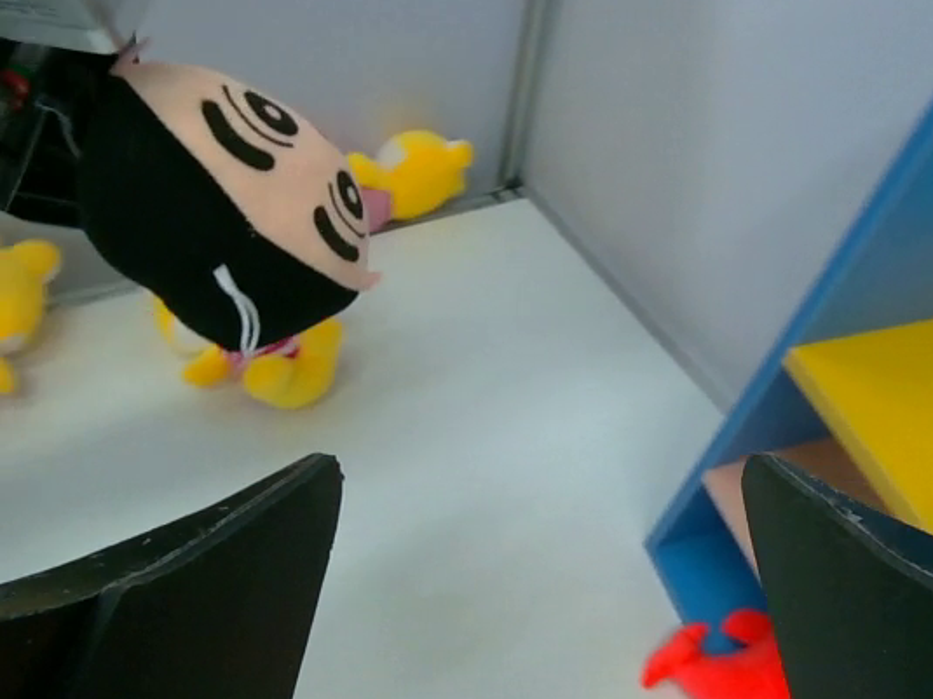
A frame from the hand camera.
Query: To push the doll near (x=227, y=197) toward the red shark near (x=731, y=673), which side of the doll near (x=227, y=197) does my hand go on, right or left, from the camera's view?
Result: left
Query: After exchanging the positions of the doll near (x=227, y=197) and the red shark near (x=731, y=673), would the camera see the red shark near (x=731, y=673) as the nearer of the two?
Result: yes
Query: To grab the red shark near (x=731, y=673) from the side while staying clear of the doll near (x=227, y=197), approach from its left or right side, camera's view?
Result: right
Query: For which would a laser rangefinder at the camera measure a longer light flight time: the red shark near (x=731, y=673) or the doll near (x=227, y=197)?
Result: the red shark
